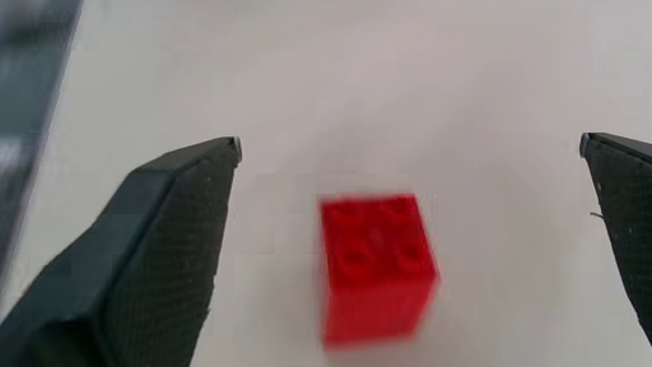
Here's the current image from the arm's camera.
Can you tell how far the red cube is from the camera?
Answer: About 5.5 in.
What would a ruler say the red cube is, lengthwise?
Answer: About 1.7 in.
What's the grasp width for the red cube?
Answer: About 1.2 in.
